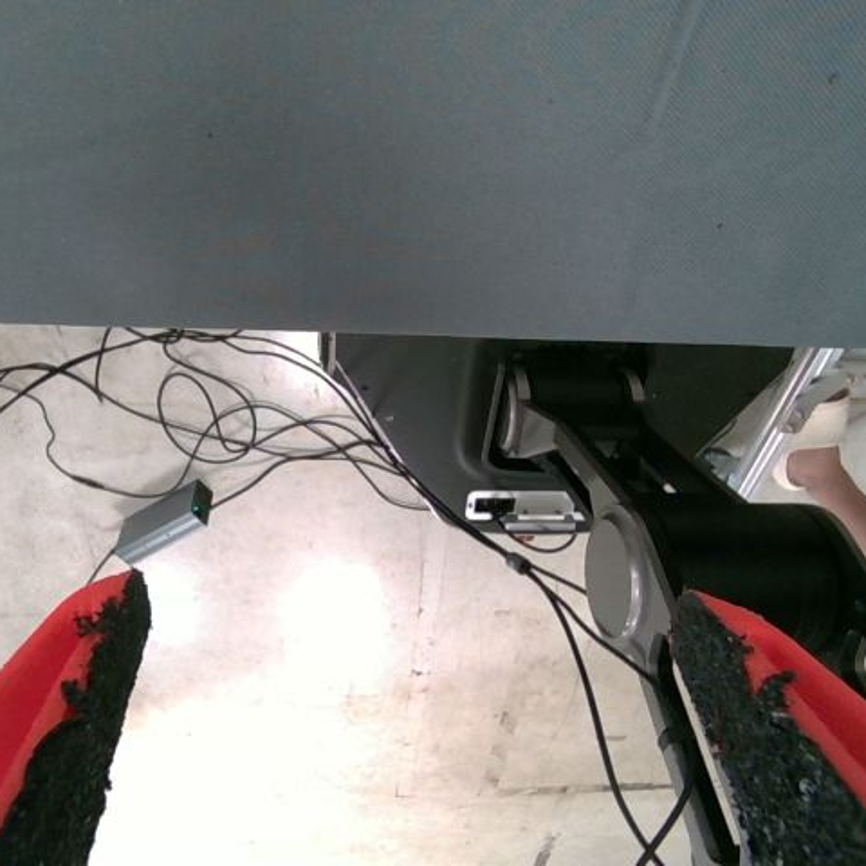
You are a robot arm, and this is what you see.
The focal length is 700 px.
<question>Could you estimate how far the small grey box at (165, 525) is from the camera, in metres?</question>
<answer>Approx. 1.389 m.</answer>
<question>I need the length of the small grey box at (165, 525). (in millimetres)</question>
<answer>Approx. 230 mm.</answer>
